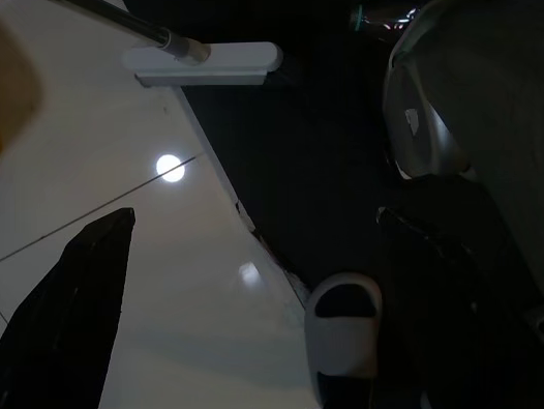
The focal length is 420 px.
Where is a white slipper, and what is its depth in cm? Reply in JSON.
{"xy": [340, 343], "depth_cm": 58.0}
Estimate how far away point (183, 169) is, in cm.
63.9
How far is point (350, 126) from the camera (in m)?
0.56
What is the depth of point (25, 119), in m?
0.69
